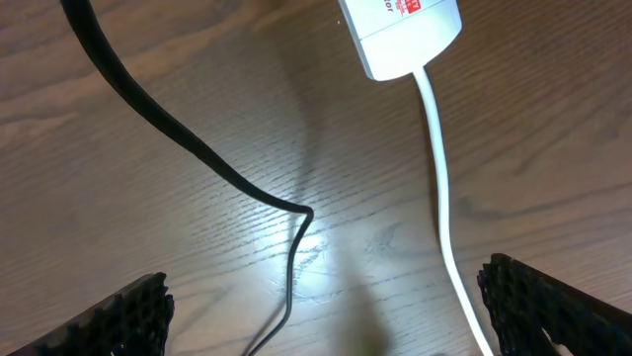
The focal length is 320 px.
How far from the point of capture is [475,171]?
254 millimetres

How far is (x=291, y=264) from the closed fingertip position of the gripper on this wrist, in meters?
0.187

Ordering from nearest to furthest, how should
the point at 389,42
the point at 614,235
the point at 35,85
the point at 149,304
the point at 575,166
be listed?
the point at 149,304, the point at 389,42, the point at 35,85, the point at 575,166, the point at 614,235

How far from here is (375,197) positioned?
0.258 meters

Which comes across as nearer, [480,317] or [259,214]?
[480,317]

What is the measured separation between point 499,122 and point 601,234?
151 mm

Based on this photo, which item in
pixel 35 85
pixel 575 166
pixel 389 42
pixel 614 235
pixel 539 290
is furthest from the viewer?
pixel 614 235

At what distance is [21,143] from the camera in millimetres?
233

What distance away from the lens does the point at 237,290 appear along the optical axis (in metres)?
0.284

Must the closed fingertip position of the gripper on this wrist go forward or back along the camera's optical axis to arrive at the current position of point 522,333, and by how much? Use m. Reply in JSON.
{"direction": "back", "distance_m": 0.025}

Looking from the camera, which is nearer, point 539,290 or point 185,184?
point 539,290

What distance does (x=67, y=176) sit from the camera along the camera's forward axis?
24.2 cm

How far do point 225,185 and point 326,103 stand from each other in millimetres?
100

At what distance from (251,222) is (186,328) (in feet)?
0.424

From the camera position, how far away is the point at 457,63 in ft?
0.740

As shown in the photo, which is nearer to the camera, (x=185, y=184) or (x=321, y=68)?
(x=321, y=68)

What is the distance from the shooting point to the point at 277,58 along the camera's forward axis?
0.721 feet

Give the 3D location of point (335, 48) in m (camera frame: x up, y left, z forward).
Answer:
(0.087, -0.015, 0.219)

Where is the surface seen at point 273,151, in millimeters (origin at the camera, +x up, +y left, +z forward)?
(19, 30, 242)

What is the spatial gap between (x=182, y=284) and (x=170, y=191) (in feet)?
0.291

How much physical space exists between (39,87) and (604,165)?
0.430m

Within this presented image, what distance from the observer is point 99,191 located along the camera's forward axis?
9.74 inches

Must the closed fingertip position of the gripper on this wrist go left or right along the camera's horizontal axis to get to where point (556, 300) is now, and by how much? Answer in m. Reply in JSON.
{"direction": "right", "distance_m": 0.050}

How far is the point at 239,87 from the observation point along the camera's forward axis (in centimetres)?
22.5

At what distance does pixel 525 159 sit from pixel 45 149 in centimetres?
36.7

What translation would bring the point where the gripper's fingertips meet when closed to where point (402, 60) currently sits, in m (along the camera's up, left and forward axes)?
(0.106, -0.055, 0.103)

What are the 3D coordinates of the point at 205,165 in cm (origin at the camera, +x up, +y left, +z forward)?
(0.8, 8.2, 24.4)
